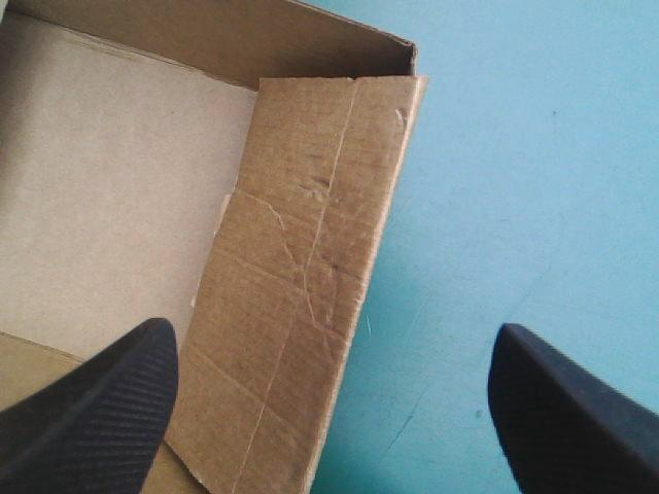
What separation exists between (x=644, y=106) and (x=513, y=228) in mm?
100

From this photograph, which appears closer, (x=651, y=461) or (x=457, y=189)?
(x=651, y=461)

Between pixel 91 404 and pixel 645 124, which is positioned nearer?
pixel 91 404

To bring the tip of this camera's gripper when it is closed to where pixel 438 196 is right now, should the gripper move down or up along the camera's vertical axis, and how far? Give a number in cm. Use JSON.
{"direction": "up", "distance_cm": 4.8}

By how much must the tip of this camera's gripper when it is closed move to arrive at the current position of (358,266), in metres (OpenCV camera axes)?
(0.009, -0.017, 0.051)

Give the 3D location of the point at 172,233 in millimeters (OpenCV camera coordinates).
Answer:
(-88, 6, 287)

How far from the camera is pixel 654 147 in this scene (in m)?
0.286

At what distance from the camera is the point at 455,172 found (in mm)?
289

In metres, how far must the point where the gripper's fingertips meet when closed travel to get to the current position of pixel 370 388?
0.174

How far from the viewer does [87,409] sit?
0.265ft

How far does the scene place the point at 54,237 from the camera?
0.288m

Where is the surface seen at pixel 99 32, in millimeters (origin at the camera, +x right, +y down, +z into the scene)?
(-126, -105, 283)

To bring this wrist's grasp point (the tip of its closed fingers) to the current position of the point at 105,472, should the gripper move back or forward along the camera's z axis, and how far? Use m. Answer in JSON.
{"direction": "back", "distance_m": 0.035}

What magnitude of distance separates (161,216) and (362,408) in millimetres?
156

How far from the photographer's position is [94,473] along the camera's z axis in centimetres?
8.4

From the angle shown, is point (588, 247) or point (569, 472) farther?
point (588, 247)

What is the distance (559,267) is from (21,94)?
1.042 ft

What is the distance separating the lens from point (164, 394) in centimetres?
11.4

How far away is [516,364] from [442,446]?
199 millimetres

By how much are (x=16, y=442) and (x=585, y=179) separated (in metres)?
0.290

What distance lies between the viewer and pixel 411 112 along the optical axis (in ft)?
0.557

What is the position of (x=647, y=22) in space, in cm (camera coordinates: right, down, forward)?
(18.0, -11.4, 28.9)

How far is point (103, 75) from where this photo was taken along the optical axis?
29.2cm

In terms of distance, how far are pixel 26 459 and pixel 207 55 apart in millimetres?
231

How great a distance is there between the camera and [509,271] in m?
0.285
